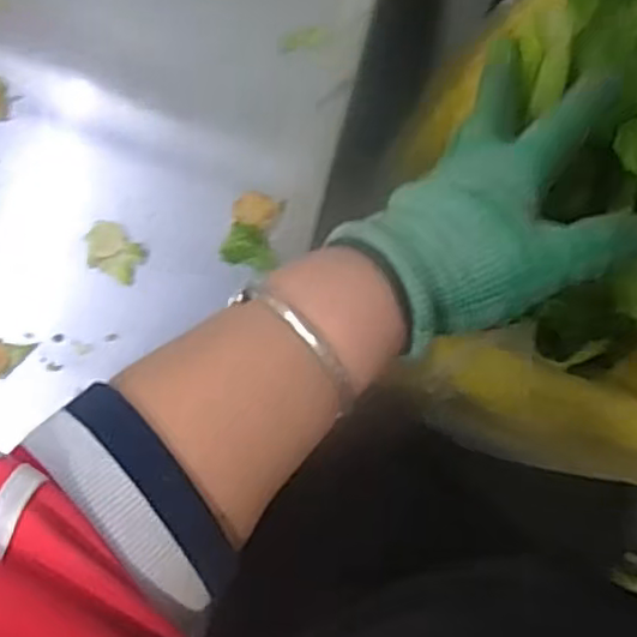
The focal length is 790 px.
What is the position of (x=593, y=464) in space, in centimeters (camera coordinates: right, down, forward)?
(21.9, 11.7, 66.5)

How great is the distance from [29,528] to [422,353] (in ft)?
1.574

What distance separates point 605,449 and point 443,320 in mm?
407

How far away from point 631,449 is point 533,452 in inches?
2.91

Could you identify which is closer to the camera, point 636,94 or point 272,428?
point 272,428

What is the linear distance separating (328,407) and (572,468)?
0.440 metres

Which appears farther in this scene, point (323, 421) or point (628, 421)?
point (628, 421)

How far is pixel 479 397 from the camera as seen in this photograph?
2.175ft

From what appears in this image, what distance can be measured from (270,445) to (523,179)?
0.485 feet

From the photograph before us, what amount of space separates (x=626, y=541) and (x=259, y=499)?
1.171 meters

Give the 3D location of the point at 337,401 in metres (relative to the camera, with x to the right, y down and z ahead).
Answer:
(0.006, 0.030, 0.288)

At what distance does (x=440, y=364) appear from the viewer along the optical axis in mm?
664

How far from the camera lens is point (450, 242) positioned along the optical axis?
300 mm

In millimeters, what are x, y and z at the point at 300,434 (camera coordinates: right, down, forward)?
(-7, 40, 276)

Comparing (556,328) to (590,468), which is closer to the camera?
(590,468)

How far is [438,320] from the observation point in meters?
0.310

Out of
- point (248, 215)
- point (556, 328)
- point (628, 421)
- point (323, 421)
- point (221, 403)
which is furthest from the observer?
point (556, 328)

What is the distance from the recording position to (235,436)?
0.252 m

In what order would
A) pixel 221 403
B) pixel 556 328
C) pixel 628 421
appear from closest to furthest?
1. pixel 221 403
2. pixel 628 421
3. pixel 556 328

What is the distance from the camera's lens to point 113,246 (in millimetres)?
441

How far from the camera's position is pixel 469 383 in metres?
0.663

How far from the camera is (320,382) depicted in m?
0.280

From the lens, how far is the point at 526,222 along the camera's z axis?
0.308 metres
